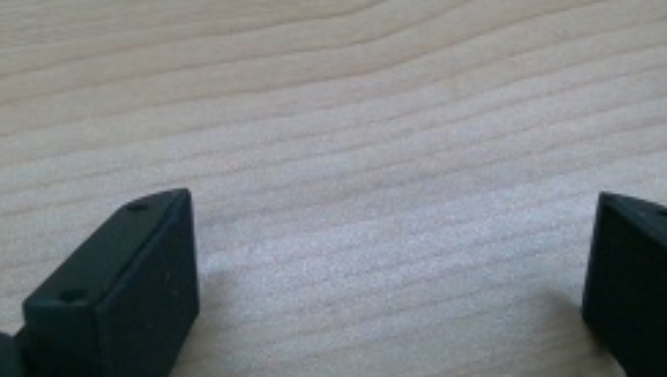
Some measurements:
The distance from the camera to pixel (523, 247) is 4.6 inches.
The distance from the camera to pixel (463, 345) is 4.2 inches.
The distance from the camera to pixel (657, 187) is 4.9 inches.
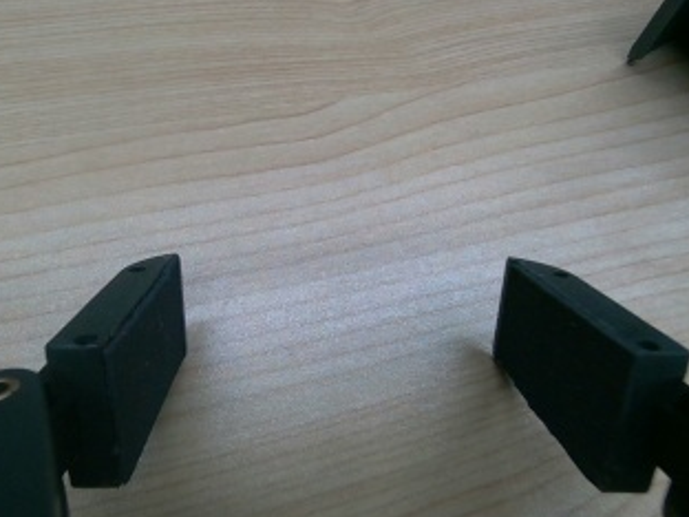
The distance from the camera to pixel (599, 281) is 5.1 inches.
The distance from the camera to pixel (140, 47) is 6.0 inches.
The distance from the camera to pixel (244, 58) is 6.1 inches.
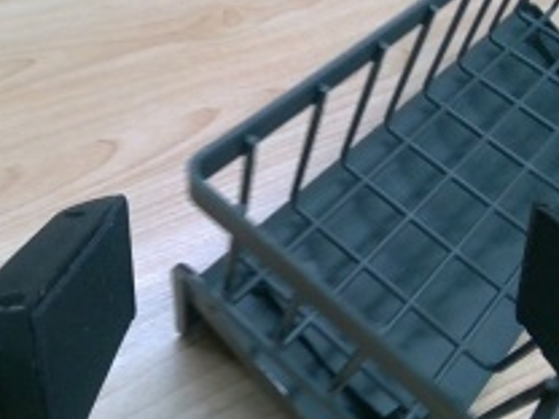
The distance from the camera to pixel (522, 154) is 10.5 inches.
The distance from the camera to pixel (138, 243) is 9.2 inches.
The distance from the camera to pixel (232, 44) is 12.0 inches.
